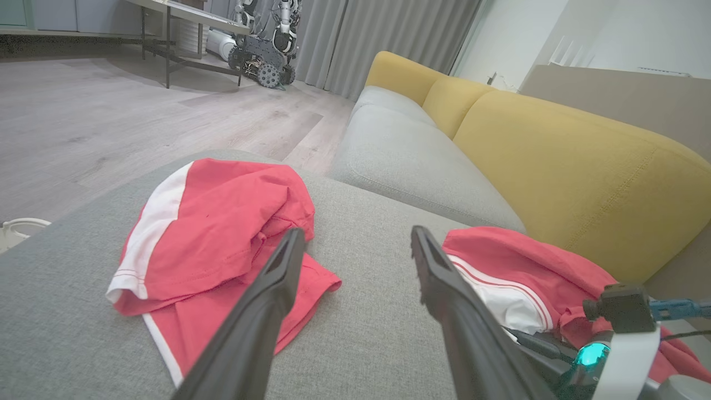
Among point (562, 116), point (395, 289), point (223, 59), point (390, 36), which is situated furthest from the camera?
point (390, 36)

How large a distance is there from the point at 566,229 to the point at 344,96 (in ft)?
10.814

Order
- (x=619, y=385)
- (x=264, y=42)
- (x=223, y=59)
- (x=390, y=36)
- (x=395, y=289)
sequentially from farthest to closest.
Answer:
(x=390, y=36)
(x=223, y=59)
(x=264, y=42)
(x=395, y=289)
(x=619, y=385)

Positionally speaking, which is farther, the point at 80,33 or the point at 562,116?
the point at 80,33

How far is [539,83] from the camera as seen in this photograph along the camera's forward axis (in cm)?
152.1

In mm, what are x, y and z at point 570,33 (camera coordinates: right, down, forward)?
(1248, -1038, 1508)

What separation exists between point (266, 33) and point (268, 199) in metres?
3.057

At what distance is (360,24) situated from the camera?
313.4 cm

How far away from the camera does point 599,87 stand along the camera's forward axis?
3.600 feet

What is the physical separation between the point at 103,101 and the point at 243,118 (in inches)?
26.10

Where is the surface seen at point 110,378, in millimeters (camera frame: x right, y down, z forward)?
(-157, 106, 164)

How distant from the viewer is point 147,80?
1.642 m

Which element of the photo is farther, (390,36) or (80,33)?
(390,36)

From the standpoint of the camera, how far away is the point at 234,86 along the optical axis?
86.57 inches

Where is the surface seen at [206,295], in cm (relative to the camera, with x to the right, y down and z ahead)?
(-12.0, 6.8, 21.6)

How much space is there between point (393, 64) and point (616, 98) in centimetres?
196.8

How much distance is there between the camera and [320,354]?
21.6 cm

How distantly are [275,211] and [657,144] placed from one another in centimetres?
84.0

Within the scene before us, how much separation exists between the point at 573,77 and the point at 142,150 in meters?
1.933

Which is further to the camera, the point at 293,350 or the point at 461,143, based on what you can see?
the point at 461,143

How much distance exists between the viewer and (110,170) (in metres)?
0.866

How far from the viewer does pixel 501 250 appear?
34.3 centimetres

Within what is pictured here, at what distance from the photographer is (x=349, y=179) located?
0.684 meters
